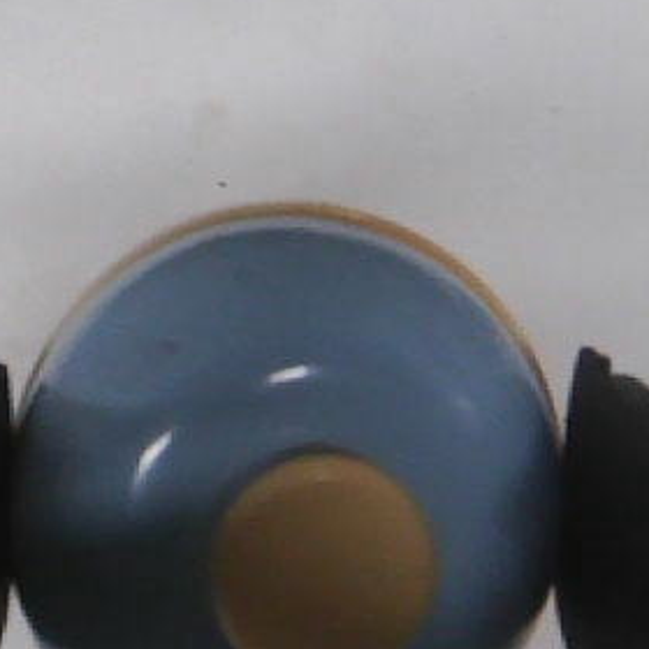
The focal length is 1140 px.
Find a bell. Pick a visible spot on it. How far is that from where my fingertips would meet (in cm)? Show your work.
Where the fingertips would meet: at (282, 521), depth: about 11.6 cm
Bell: at (286, 497), depth: about 9.6 cm
Ahead = object depth - fingertip depth = 9.6 - 11.6 = -2.0 cm
Right of the fingertips: about 0.0 cm
Down from the fingertips: about -0.8 cm
Straight-line distance = sqrt(ahead^2 + right^2 + down^2) = sqrt((-2.0)^2 + 0.0^2 + (-0.8)^2) = 2.2 cm
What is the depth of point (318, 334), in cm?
10.1
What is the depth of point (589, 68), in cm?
24.1
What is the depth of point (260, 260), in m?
0.11
